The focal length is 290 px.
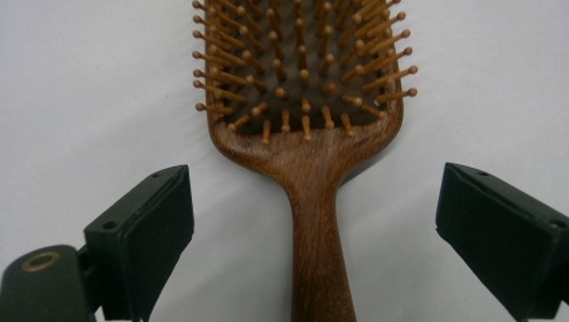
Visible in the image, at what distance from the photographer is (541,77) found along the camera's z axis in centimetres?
13.4

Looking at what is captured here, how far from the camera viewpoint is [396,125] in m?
0.11

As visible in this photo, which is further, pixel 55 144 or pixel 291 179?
pixel 55 144

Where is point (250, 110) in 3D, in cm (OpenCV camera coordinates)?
(-1.3, -1.9, 10.8)

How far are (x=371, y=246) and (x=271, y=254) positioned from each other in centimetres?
4.2

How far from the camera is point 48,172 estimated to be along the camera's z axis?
13.7 cm

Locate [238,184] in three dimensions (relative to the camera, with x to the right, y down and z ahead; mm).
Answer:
(-21, 10, 131)

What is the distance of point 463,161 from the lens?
0.419 ft

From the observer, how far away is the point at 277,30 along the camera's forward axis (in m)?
0.10

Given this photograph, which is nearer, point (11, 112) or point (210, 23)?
point (210, 23)

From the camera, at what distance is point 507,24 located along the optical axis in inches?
5.55

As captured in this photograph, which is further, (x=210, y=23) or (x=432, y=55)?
(x=432, y=55)

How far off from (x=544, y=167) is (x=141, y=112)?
0.18 m

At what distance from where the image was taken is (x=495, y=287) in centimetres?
7.3

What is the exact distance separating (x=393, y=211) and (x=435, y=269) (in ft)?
0.09

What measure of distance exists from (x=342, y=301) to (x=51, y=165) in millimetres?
145

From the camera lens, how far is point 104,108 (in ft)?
0.47
